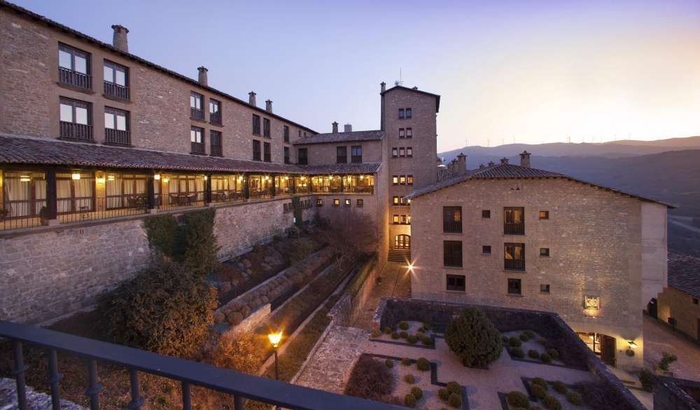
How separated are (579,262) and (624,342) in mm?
5414

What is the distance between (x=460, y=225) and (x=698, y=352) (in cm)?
1733

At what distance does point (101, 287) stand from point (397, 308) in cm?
1460

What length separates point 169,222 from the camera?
15961 millimetres

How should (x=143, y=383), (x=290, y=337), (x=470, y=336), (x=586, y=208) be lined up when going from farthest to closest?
(x=586, y=208)
(x=290, y=337)
(x=470, y=336)
(x=143, y=383)

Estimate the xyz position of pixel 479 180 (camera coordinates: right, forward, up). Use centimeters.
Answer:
(833, 1967, 158)

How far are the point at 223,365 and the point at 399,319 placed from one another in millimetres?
9622

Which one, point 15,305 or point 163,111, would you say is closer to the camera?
point 15,305

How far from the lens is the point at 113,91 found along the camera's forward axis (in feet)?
55.9

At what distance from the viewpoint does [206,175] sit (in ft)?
66.2

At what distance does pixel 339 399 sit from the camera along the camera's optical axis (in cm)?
129

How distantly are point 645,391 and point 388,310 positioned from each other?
14836 millimetres

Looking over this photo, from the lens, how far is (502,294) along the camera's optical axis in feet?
65.0

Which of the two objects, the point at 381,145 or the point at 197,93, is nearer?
the point at 197,93

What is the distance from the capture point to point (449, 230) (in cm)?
2059

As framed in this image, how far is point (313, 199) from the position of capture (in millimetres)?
33469

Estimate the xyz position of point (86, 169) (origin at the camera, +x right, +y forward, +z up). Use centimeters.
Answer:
(-1209, 1399, 164)

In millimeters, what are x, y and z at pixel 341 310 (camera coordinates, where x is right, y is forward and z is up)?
(-514, 17922, -6208)

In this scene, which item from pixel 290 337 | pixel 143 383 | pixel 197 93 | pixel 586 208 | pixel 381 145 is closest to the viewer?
pixel 143 383

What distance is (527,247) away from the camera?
63.4 ft

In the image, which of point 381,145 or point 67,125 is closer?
point 67,125

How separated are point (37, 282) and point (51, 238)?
1649 mm

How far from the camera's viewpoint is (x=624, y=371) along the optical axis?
18.5m
